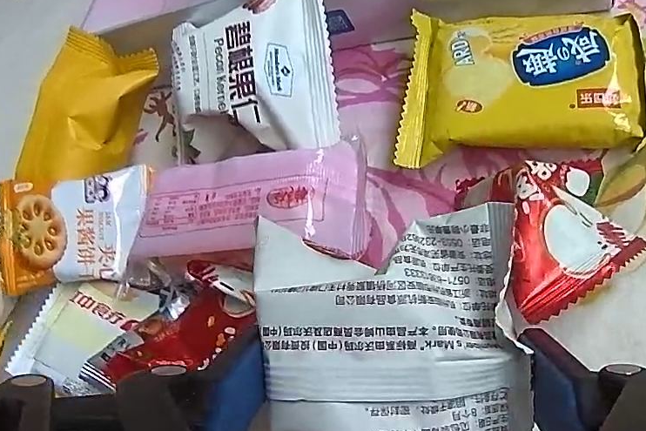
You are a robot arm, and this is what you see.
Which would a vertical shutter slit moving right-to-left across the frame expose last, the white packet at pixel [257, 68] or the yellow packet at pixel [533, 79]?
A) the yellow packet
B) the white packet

B) the white packet

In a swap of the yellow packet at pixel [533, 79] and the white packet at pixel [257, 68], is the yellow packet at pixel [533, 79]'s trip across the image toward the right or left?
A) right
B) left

B) left

